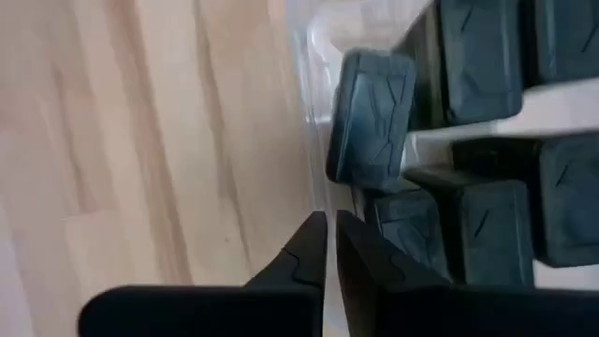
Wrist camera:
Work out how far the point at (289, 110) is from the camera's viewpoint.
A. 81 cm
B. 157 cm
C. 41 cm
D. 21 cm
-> D. 21 cm
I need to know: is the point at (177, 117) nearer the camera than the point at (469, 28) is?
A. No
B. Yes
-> A. No
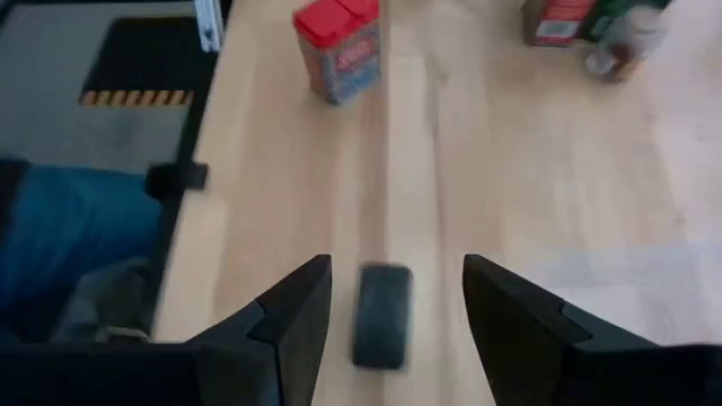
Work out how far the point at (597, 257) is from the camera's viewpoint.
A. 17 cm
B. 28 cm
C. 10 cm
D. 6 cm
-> B. 28 cm
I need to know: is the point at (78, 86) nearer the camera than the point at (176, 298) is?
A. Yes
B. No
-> B. No
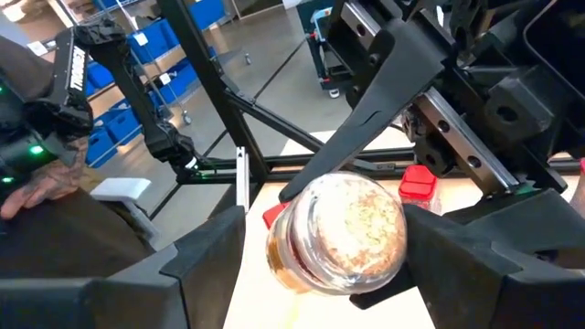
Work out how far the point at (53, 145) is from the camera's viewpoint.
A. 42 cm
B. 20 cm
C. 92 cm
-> A. 42 cm
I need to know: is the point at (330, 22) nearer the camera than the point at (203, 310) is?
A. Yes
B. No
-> B. No
